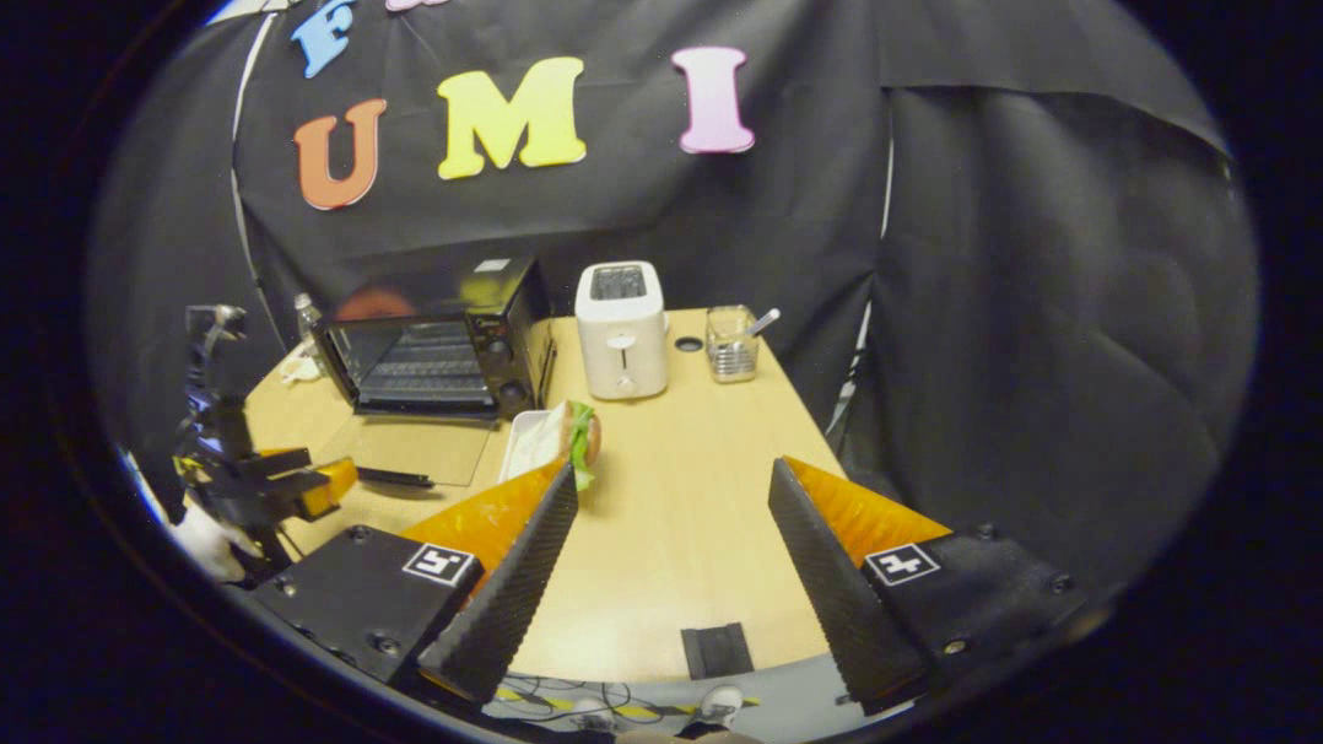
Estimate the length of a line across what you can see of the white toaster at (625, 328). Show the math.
Physical span ≈ 12.2 cm
Edges: (579, 336), (666, 323)
Span in the image = √((666 − 579)² + (336 − 323)²) = 88 px
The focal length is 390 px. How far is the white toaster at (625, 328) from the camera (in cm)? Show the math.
Depth = focal length × physical span ÷ span in the image = 390 × 12.2 ÷ 88 = 54.1 cm
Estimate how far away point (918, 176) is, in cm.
70.1
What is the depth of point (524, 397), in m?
0.517
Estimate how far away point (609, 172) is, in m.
0.810
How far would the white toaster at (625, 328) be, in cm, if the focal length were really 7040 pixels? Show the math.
Depth = focal length × physical span ÷ span in the image = 7040 × 12.2 ÷ 88 = 976.0 cm
